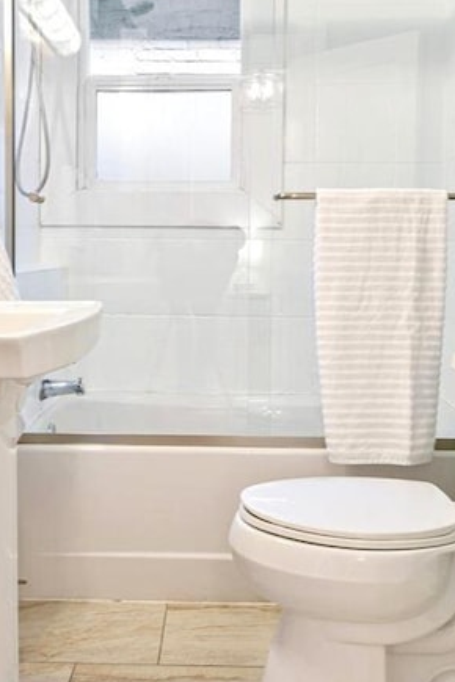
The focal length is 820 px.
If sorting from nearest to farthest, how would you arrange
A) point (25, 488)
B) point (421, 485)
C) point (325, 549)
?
1. point (325, 549)
2. point (421, 485)
3. point (25, 488)

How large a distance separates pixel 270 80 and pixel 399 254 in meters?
0.65

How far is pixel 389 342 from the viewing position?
6.91ft

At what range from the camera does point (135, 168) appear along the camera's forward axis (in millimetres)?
2380

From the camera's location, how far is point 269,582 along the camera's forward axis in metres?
1.60

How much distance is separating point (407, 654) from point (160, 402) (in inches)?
36.5

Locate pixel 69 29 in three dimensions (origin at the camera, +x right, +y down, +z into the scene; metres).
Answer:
(-0.46, -0.90, 2.30)

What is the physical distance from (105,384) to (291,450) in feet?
1.81

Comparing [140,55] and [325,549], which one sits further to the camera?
[140,55]

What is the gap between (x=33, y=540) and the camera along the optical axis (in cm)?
220

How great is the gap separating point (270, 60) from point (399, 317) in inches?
32.5

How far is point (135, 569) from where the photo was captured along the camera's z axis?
2.21 m

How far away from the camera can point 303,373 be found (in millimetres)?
2255

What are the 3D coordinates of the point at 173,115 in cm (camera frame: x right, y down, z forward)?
(-16, -67, 237)

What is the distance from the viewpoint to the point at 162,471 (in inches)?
86.5

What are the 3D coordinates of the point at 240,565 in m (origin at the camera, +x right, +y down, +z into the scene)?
(0.02, 0.44, 1.66)

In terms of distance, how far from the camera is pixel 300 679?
1.65m

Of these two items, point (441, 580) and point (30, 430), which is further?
point (30, 430)

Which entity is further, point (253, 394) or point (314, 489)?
point (253, 394)

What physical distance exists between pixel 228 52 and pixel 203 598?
1512 mm

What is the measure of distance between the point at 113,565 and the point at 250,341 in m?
0.71

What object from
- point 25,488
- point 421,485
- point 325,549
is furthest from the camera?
point 25,488

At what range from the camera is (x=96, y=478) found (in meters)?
2.20
